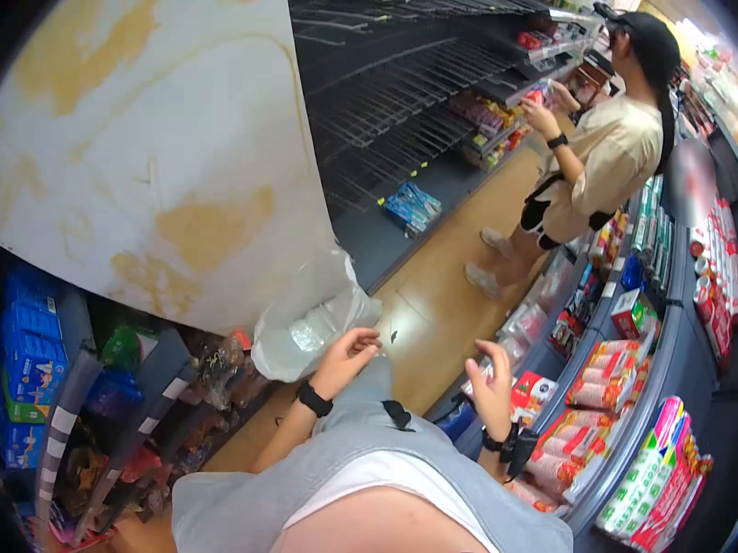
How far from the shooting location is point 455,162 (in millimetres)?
1627

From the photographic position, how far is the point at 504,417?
1.051 feet

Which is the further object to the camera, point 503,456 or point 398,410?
point 398,410

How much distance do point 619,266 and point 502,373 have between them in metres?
0.806

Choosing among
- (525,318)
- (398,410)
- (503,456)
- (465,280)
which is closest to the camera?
(503,456)

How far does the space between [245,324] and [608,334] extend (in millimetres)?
1127

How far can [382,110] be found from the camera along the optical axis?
2.067 ft

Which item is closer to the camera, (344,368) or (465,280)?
(344,368)

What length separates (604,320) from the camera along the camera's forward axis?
0.622m

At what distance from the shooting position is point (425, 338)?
1.414m

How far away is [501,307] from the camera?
1.468 meters

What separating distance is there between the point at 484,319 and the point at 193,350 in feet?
4.506

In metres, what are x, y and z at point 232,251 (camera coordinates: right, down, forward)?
(-0.302, -0.059, 0.575)

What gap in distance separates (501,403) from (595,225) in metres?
0.868

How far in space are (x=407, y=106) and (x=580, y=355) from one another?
819mm

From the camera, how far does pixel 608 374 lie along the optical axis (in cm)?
45.7

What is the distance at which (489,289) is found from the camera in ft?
4.723

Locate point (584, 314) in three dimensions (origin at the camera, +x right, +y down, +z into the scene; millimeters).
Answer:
(910, 147, 931)

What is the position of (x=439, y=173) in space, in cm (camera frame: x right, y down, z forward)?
(41.8, -62.5, 158.3)

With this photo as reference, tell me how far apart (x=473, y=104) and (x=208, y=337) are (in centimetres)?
176.7

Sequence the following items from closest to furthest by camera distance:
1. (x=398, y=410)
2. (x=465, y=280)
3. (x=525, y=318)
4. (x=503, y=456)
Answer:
(x=503, y=456) → (x=398, y=410) → (x=525, y=318) → (x=465, y=280)

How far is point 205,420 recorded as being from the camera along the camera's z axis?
100.1cm
